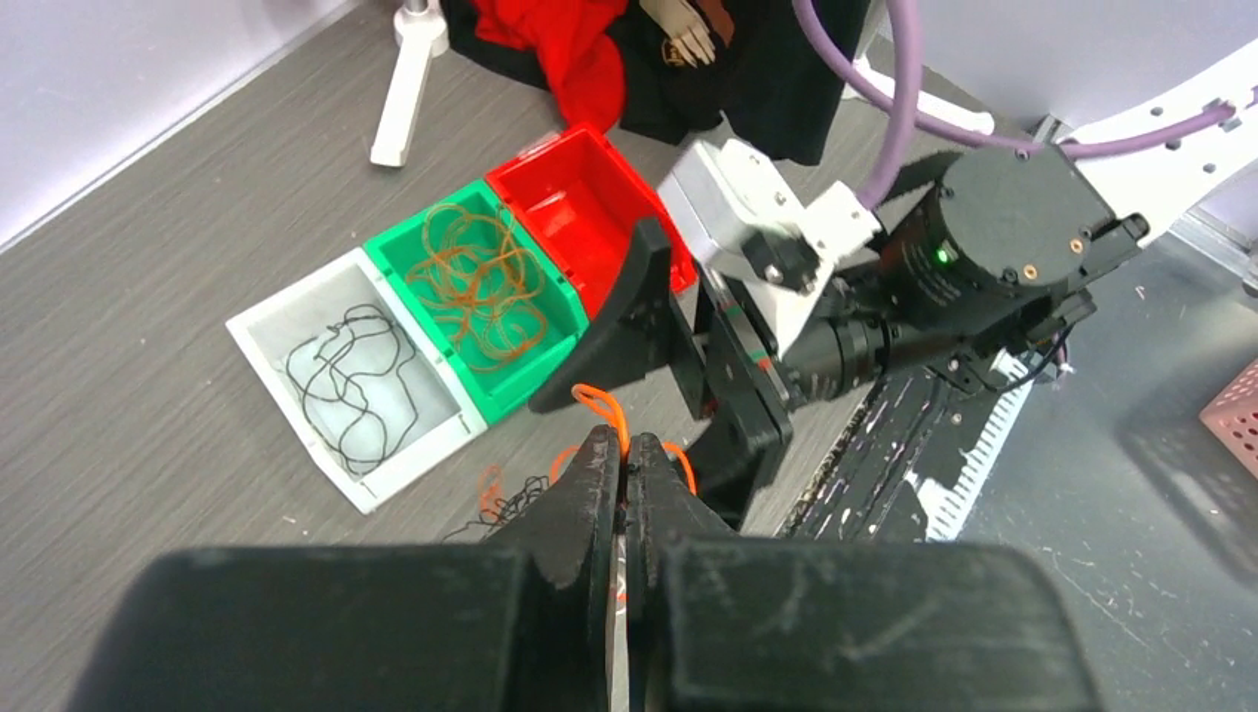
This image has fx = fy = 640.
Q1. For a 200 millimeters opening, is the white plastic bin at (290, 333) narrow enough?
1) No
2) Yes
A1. 2) Yes

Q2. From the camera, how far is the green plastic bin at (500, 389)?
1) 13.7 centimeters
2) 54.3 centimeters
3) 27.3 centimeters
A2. 2) 54.3 centimeters

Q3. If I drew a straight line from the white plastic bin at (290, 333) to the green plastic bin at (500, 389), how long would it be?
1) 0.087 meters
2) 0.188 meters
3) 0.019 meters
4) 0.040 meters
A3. 2) 0.188 meters

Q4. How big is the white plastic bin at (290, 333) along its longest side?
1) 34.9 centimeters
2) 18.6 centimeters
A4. 2) 18.6 centimeters

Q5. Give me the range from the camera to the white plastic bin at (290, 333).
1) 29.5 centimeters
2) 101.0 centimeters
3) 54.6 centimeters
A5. 3) 54.6 centimeters

